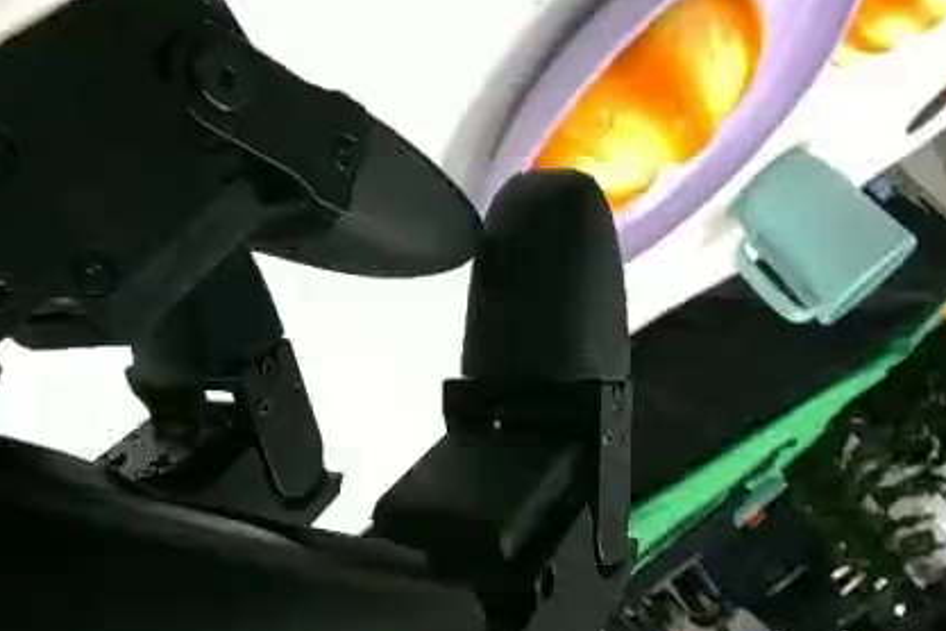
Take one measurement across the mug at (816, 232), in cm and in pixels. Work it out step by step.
True size: about 8.7 cm
Edge pixels: (757, 292), (858, 191)
Size in the image = sqrt((858 - 757)^2 + (292 - 191)^2) = 143 px
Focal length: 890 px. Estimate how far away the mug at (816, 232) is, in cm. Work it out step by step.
Distance from the camera = focal length * true size / size in the image = 890 * 8.7 / 143 = 54.1 cm
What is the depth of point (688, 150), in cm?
30.6
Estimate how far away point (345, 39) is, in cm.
23.7
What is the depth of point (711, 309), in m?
1.059
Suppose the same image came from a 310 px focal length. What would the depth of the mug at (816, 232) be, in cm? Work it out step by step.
Distance from the camera = focal length * true size / size in the image = 310 * 8.7 / 143 = 18.9 cm
